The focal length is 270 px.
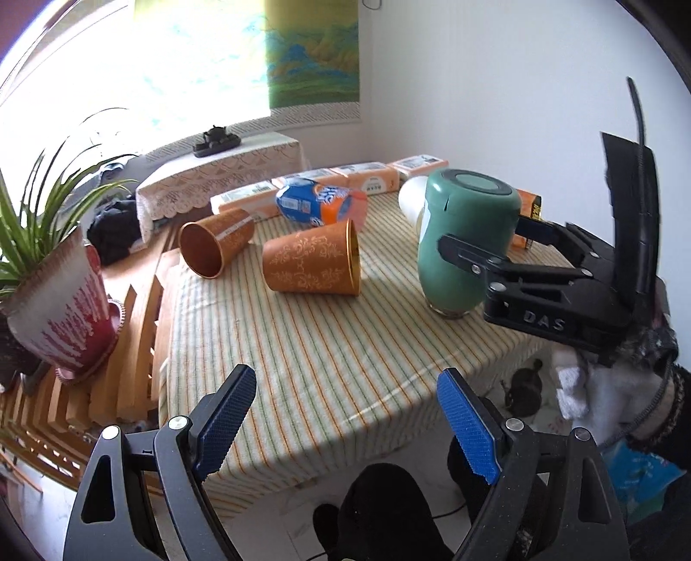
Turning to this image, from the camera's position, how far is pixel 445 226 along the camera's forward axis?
0.569 ft

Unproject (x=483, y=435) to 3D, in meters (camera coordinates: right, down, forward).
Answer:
(0.043, 0.045, 0.067)

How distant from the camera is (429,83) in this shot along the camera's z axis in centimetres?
102.6

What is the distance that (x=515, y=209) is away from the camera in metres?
0.154

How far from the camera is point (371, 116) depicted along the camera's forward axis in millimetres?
1617

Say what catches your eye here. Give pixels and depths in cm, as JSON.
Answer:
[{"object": "striped worktop", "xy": [302, 345], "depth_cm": 22.1}, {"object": "striped tabletop", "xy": [302, 367], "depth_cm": 20.5}]

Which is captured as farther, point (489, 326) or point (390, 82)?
point (390, 82)

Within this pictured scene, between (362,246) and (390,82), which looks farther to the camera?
(390,82)

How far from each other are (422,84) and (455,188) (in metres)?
1.453

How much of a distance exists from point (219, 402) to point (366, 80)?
2.050 metres

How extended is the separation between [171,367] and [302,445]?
0.141 metres

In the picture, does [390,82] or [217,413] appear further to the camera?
[390,82]

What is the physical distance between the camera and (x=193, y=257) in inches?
11.69

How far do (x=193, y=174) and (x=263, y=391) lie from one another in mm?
1018

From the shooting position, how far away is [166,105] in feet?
3.346

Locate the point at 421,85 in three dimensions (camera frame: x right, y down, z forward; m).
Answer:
(0.410, -1.143, 1.079)

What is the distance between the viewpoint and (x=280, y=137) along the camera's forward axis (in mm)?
1124

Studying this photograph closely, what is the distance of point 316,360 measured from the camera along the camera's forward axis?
0.210 meters
